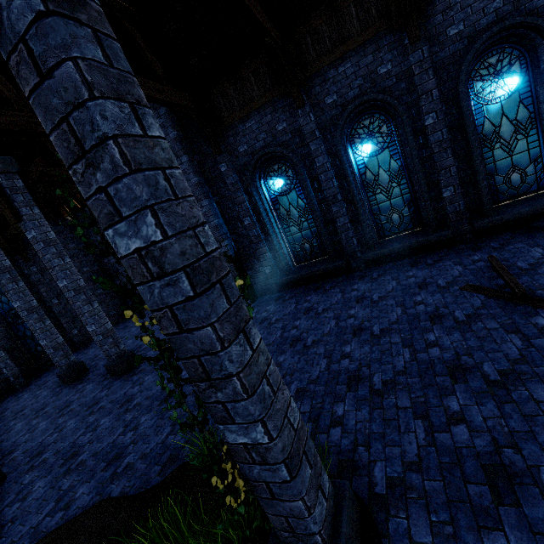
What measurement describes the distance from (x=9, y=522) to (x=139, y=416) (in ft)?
7.86

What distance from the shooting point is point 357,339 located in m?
5.61

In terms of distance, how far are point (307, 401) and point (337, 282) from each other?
16.4ft

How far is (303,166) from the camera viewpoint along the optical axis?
8.45 metres

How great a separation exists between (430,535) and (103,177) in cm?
386

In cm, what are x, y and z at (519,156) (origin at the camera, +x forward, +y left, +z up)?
(704, -642, 298)

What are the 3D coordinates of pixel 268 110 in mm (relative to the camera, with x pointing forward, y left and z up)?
(8195, 115, 4853)

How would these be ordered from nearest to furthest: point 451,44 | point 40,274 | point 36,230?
point 451,44 < point 36,230 < point 40,274

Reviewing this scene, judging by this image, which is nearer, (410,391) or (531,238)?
(410,391)

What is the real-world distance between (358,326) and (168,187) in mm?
5332

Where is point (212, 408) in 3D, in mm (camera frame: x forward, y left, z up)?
(2000, 441, -1003)

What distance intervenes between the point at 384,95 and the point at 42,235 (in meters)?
10.3

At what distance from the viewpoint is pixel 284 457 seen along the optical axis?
2.00 metres

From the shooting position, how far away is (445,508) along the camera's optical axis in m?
2.57

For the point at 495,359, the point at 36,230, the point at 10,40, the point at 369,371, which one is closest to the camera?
the point at 10,40

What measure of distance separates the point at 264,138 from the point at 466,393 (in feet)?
26.6

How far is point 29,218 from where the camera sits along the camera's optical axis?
788 centimetres

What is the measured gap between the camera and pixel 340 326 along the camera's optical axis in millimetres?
6332

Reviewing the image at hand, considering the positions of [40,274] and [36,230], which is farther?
[40,274]

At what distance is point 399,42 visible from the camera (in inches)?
263

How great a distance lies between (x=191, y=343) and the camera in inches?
71.7

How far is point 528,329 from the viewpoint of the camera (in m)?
4.11

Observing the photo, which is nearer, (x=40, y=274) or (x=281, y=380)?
(x=281, y=380)
